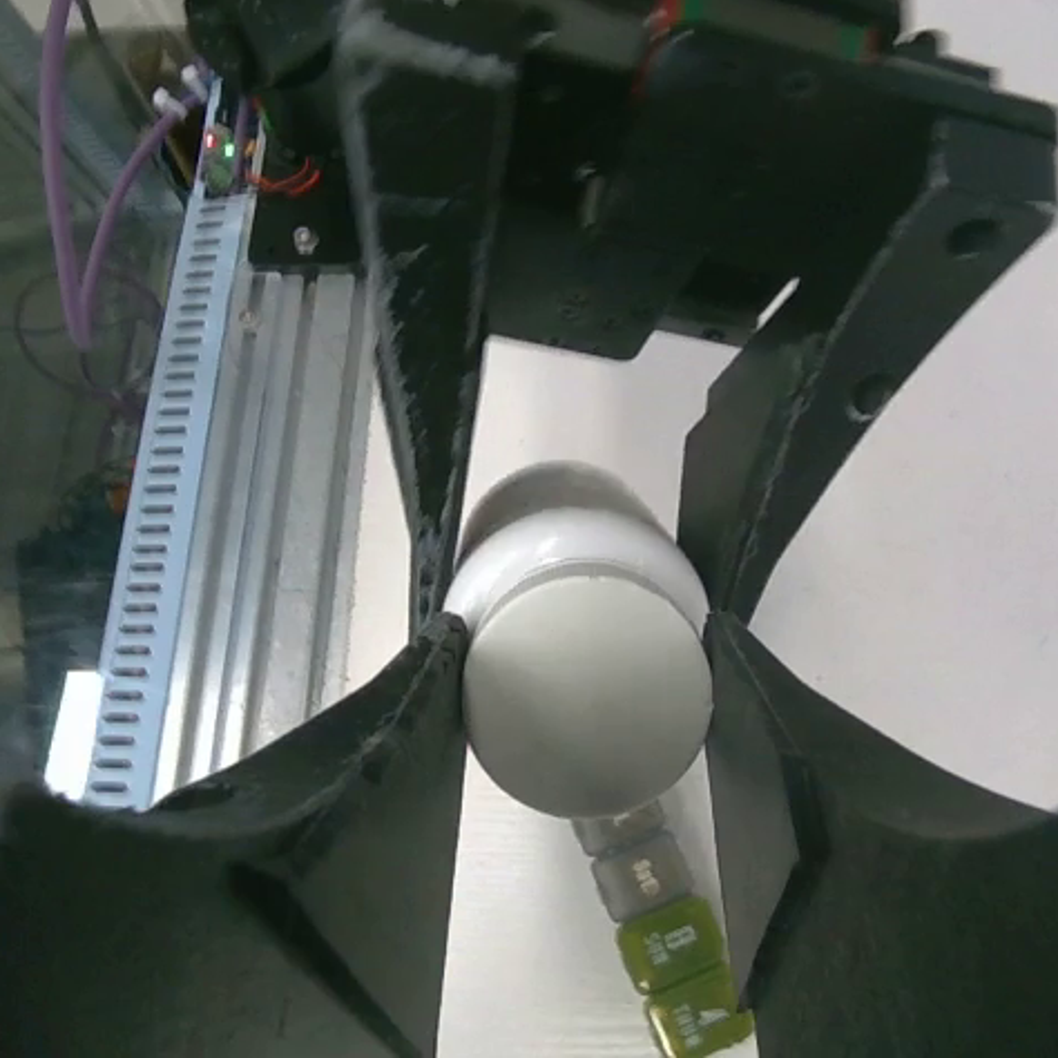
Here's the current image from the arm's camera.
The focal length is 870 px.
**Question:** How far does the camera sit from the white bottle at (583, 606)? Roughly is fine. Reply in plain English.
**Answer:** The camera is 13 cm from the white bottle at (583, 606).

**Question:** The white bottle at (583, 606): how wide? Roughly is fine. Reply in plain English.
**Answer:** Around 3 cm across.

